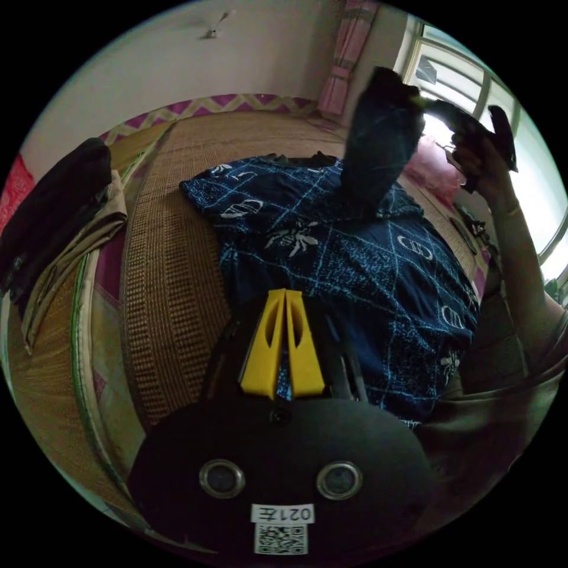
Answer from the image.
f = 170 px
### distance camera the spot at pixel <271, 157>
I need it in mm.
The spot at pixel <271, 157> is at a depth of 424 mm.

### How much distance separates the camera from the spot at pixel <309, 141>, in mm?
In camera coordinates, the spot at pixel <309, 141> has a depth of 645 mm.

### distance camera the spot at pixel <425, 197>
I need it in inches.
The spot at pixel <425, 197> has a depth from the camera of 23.1 in.

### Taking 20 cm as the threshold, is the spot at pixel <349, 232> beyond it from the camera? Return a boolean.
true

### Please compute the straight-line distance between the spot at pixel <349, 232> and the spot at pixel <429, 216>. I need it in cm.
Measured in 3D, the distance from the spot at pixel <349, 232> to the spot at pixel <429, 216> is 48.8 cm.

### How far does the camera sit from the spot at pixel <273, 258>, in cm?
In this image, the depth of the spot at pixel <273, 258> is roughly 25.9 cm.

